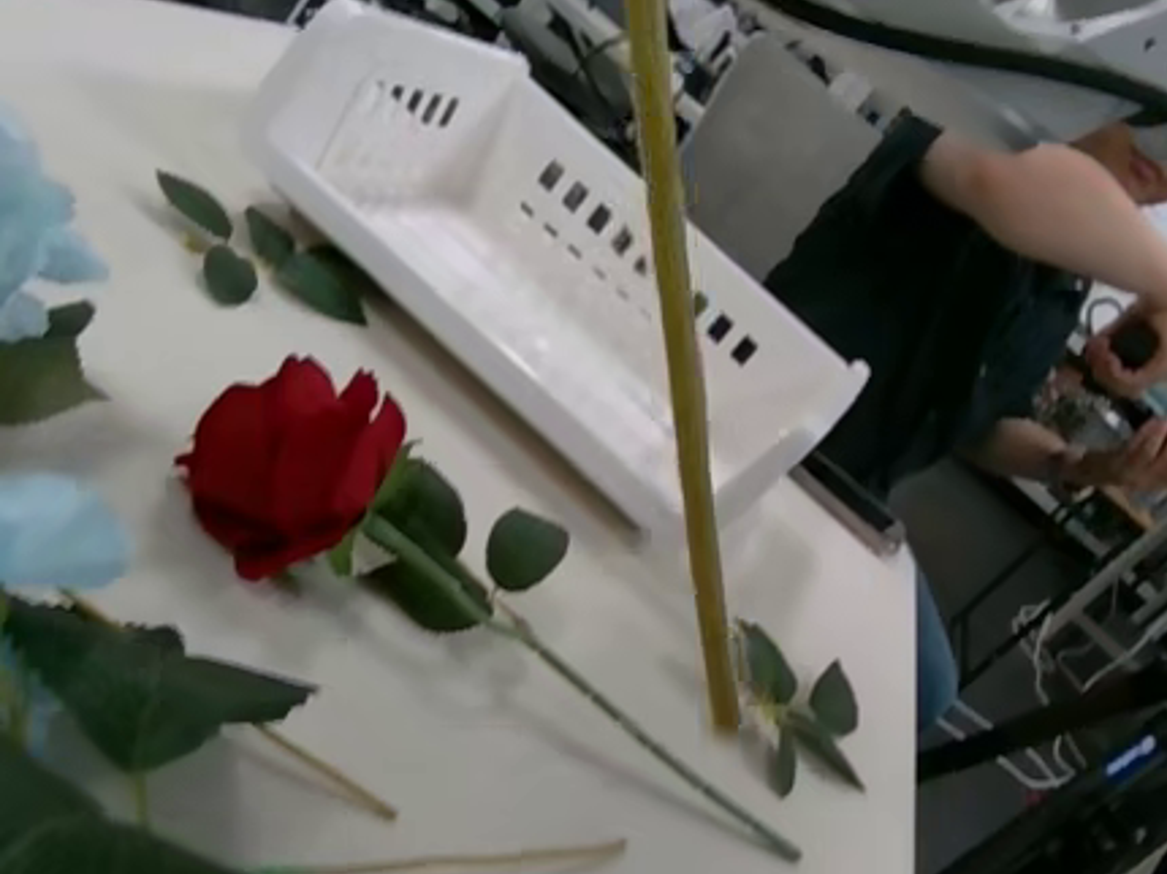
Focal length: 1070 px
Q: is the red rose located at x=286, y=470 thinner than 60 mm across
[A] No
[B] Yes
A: A
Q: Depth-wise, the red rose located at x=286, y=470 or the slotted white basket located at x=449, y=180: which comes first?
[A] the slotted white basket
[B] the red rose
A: B
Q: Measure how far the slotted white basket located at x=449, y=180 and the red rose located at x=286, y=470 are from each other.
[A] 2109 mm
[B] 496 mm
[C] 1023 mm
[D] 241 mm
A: B
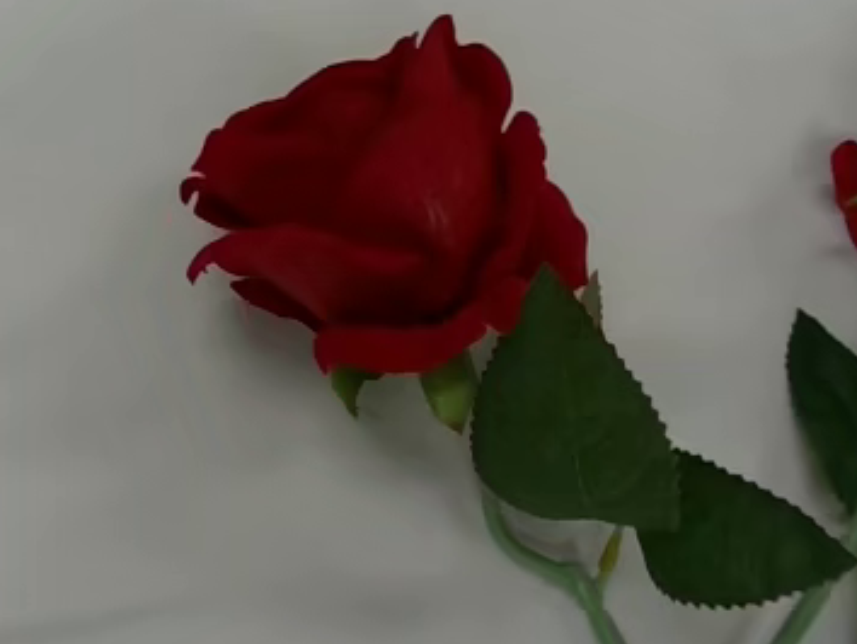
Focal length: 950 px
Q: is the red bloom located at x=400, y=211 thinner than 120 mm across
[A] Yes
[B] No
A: A
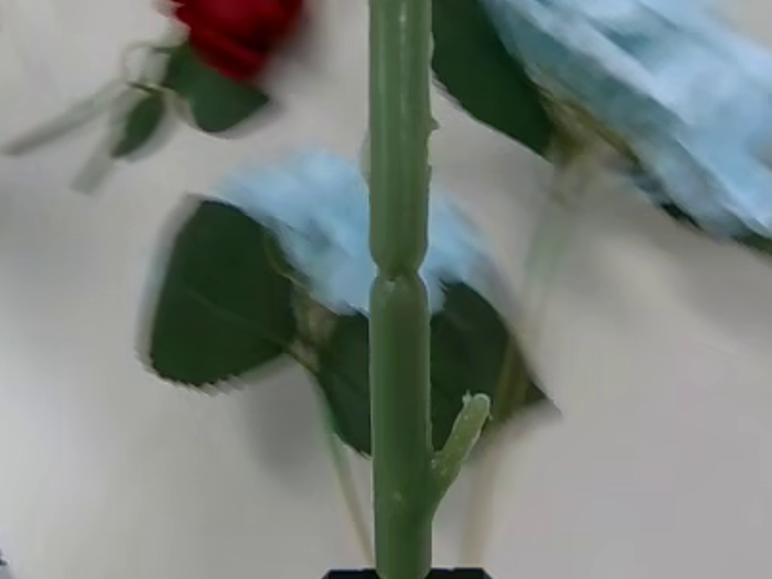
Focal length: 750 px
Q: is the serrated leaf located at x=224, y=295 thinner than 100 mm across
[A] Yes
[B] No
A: A
